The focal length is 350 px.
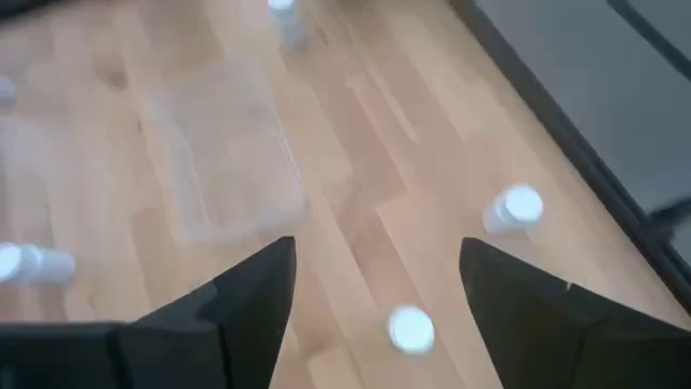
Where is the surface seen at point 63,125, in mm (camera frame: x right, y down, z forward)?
(-400, -96, 490)

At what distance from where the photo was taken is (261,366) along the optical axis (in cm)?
7.5

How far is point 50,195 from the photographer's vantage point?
45.6 centimetres

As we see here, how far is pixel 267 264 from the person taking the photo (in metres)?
0.081

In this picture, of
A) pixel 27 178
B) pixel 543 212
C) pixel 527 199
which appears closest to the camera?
pixel 527 199

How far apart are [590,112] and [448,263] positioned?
281 millimetres

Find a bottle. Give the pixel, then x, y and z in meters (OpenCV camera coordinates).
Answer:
(410, 331), at (0.069, 0.146, 0.371)

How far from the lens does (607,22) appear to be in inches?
19.70

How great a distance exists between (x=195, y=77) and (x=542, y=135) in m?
0.484

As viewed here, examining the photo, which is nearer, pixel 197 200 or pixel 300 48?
pixel 197 200

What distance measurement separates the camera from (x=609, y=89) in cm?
46.5

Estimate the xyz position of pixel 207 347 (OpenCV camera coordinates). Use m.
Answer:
(-0.020, 0.022, 0.051)

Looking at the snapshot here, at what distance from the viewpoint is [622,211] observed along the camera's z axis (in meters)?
0.401

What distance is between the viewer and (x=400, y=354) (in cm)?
37.5

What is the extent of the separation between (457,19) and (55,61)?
2.005ft

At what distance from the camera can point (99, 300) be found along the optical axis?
1.345ft

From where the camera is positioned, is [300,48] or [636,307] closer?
[636,307]

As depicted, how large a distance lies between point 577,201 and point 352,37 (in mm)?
372
